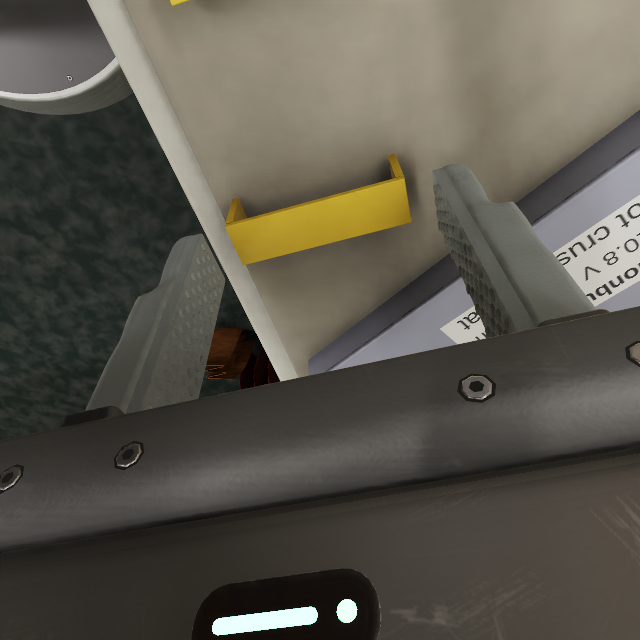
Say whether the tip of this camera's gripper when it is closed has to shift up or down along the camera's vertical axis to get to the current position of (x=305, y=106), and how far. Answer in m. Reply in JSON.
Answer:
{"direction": "up", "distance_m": 0.039}

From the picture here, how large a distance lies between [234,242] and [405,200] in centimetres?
5.9

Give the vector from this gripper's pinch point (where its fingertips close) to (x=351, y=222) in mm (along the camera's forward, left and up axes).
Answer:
(2, -10, 2)

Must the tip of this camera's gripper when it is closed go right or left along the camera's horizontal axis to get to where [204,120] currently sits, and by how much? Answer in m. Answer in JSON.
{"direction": "left", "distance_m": 0.038}

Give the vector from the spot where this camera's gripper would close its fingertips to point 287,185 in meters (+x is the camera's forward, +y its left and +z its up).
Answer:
(0.015, 0.012, 0.019)

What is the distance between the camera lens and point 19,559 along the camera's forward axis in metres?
0.059

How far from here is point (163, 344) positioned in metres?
0.109

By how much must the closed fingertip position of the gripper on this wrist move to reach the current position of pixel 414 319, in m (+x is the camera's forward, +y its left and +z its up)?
(0.035, -0.038, -0.030)

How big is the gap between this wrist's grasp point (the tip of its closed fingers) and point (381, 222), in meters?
0.021

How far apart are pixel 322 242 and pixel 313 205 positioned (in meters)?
0.014

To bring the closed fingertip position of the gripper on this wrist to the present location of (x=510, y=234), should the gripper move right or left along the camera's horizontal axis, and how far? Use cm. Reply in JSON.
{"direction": "right", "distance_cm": 4.3}

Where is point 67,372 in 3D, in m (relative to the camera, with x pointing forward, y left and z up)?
(1.466, 0.813, -0.169)

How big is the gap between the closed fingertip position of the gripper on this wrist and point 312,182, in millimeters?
24

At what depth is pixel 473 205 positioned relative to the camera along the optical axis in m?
0.115

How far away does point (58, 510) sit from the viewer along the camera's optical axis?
0.063m

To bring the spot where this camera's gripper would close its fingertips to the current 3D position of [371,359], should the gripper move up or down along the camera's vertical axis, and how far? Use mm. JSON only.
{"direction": "down", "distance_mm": 47}

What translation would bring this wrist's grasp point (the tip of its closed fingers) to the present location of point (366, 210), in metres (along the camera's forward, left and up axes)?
(-0.001, -0.015, 0.006)

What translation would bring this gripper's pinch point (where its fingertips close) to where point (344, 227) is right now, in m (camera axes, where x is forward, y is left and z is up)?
(0.003, -0.008, 0.001)

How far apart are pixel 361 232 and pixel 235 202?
47 mm

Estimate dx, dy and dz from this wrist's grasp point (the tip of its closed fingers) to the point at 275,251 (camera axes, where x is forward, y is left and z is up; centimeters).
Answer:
(0.8, 1.6, -0.6)
